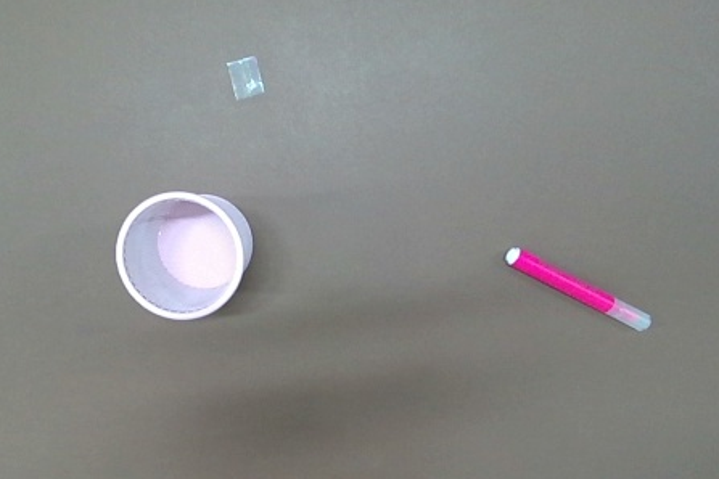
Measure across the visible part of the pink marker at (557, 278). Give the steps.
Physical span: about 13.8 cm
Opposite edges: (506, 252), (649, 326)
Span in the image = sqrt((649 - 506)^2 + (326 - 252)^2) = 161 px
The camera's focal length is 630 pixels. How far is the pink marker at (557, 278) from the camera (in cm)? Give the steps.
Distance from the camera = focal length * physical span / span in the image = 630 * 13.8 / 161 = 54.0 cm
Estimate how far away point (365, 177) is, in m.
0.512
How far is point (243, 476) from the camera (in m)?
0.573
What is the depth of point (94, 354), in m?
0.557
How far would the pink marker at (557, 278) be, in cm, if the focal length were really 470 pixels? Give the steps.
Distance from the camera = focal length * physical span / span in the image = 470 * 13.8 / 161 = 40.3 cm
